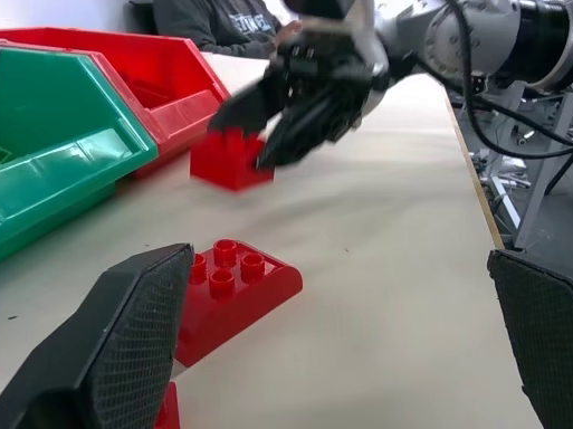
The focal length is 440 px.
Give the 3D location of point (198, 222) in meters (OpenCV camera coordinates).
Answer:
(-0.050, 0.005, 0.252)

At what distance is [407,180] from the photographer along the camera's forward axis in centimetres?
31.9

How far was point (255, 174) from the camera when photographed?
11.12 inches

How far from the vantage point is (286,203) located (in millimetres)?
278

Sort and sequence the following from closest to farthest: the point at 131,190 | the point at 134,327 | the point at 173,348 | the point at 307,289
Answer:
the point at 134,327, the point at 173,348, the point at 307,289, the point at 131,190

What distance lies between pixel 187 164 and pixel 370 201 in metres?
0.140

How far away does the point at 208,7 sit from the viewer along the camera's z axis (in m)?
1.181

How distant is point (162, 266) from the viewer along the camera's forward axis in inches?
3.29

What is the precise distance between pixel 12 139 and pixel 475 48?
0.307 m

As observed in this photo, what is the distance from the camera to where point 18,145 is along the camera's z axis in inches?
11.38

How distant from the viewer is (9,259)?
214 mm

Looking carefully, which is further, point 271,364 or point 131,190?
point 131,190

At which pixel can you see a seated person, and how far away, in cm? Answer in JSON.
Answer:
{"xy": [223, 9], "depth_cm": 122.6}

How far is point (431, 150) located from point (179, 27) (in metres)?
0.943

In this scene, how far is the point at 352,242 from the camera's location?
235mm

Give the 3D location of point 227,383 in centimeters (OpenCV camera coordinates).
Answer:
(-2.0, 5.8, 14.8)

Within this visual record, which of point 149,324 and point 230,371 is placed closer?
point 149,324

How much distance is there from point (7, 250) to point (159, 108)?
12.9 centimetres
